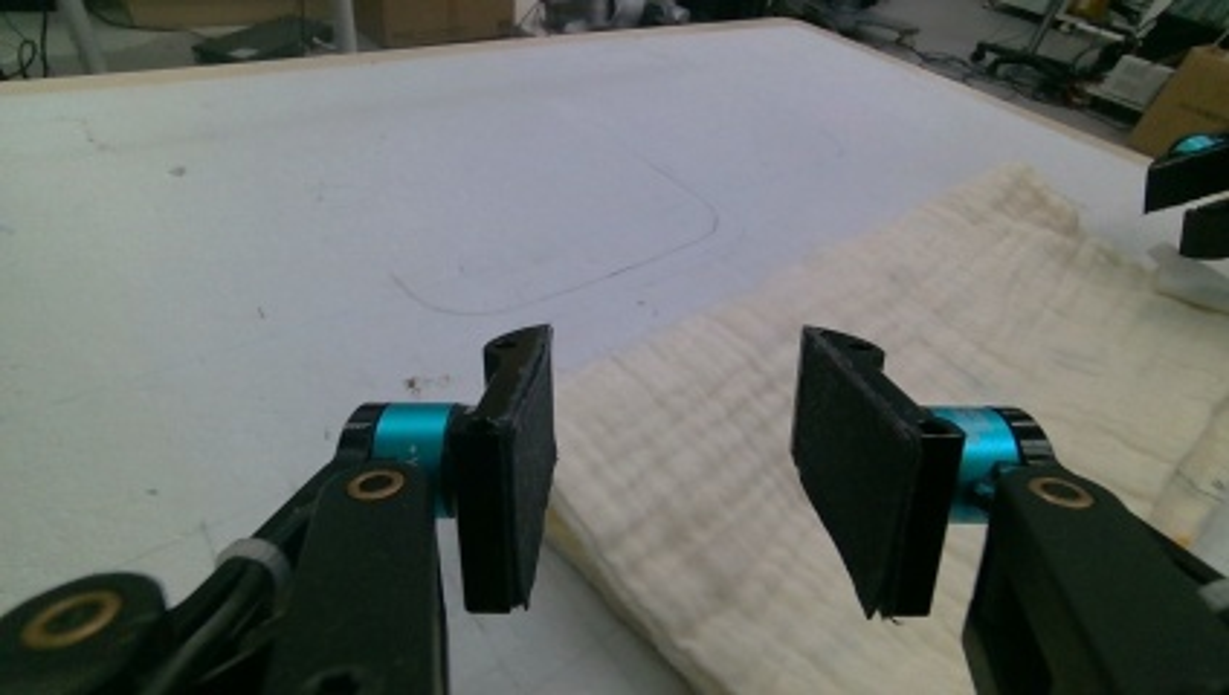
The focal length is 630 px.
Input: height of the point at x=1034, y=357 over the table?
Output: 0.0 centimeters
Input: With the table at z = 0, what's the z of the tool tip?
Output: 5.9 centimeters
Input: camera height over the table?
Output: 13.8 centimeters
